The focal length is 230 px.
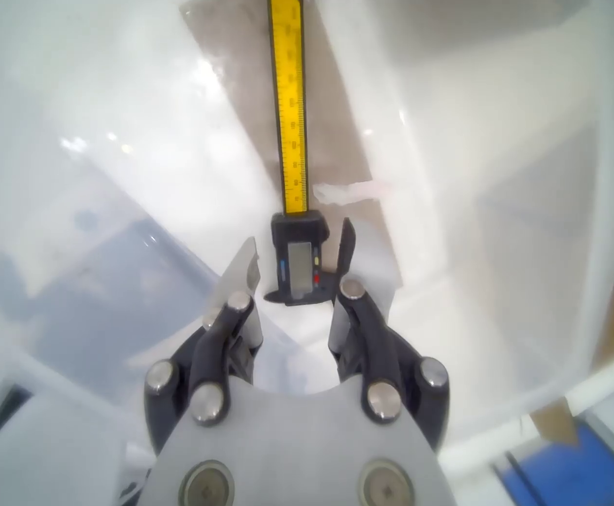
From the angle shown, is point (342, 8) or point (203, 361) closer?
point (203, 361)

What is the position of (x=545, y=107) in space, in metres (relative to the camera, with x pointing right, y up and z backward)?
(0.157, 0.095, -0.137)

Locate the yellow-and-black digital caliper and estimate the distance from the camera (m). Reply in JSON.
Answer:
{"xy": [293, 142], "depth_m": 0.109}

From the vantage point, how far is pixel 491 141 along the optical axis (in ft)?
0.475

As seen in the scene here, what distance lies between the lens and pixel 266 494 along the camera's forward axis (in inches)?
1.79

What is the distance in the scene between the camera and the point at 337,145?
13.5 cm

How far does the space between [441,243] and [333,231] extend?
88mm

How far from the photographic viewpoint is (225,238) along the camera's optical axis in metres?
0.158

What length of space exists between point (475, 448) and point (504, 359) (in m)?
0.321

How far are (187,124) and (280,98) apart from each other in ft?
0.187

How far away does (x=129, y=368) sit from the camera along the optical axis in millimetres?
219

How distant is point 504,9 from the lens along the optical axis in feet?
0.353

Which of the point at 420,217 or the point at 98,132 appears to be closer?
the point at 98,132

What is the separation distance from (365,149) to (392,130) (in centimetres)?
1.9

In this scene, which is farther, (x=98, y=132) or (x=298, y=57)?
(x=98, y=132)

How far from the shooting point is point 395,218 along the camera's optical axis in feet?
0.539

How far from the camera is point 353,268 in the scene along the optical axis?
93 millimetres

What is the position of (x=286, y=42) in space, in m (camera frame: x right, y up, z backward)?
(-0.009, 0.090, -0.093)
